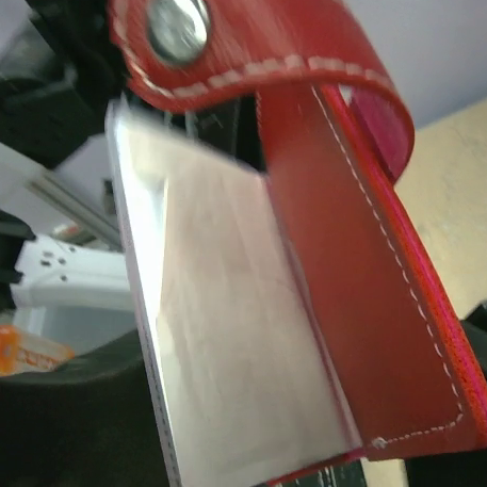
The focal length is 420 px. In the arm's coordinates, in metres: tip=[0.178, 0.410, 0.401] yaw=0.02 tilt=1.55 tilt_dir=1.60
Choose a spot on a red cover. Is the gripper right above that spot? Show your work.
Red cover: at (288, 42)
Going straight down, the gripper lands at: (446, 459)
Error right in the image: about 0.035 m (measured parallel to the ground, though from here the point appears left of the landing spot)
Error up in the image: about -0.010 m (measured parallel to the ground, though from here the point appears above the landing spot)
Image right, in the arm's axes = (cos(yaw), sin(yaw)) = (cos(0.02), sin(0.02)) = (1.000, 0.020)
Image up, in the arm's axes = (-sin(yaw), cos(yaw)) = (-0.020, 1.000)
Move = error right * image right + error up * image up = 0.035 * (1.000, 0.020) + (-0.010) * (-0.020, 1.000) = (0.035, -0.009) m
Target = tip + move = (0.178, 0.410) + (0.035, -0.009) = (0.213, 0.401) m
Distance to move = sqrt(0.035^2 + (-0.009)^2) = 0.036 m
Lined up (within 0.02 m)? 0.036 >= 0.02, so no
